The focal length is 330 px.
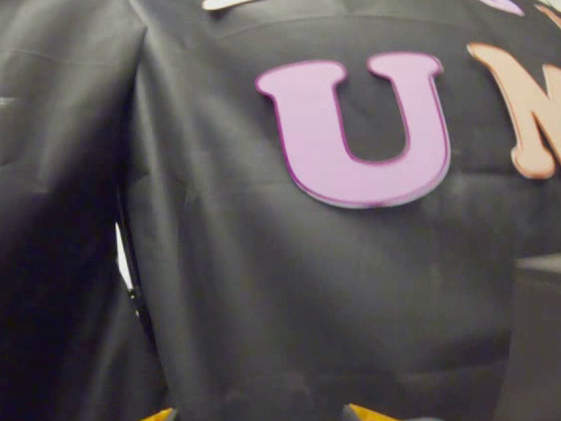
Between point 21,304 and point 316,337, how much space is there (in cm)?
35.6

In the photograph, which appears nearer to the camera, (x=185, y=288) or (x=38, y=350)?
(x=38, y=350)

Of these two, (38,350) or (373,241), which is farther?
(373,241)

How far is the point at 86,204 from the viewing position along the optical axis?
361 millimetres

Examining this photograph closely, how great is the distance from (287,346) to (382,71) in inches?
18.18

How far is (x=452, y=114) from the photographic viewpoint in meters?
0.40

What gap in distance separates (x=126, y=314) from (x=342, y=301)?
29.5 centimetres

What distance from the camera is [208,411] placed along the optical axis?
1.249 feet

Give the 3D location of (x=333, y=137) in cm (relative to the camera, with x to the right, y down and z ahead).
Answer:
(6.9, -11.3, 42.0)

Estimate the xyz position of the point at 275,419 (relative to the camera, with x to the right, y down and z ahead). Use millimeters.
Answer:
(-4, 342, 378)

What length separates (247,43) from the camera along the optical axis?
1.479 feet

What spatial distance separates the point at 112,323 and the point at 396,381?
40.3 centimetres

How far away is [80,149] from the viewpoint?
0.35m

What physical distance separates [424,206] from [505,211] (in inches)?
5.03

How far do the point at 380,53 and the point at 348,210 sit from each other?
0.946ft

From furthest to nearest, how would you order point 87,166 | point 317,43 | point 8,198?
1. point 317,43
2. point 87,166
3. point 8,198

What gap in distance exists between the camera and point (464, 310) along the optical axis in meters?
0.37

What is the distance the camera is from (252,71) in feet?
1.46

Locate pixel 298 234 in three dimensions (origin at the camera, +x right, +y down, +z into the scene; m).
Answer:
(0.023, 0.035, 0.410)

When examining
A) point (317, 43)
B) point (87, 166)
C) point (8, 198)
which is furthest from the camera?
point (317, 43)

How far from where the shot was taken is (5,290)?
0.22m

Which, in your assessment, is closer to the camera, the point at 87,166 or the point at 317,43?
the point at 87,166

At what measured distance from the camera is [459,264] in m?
0.38
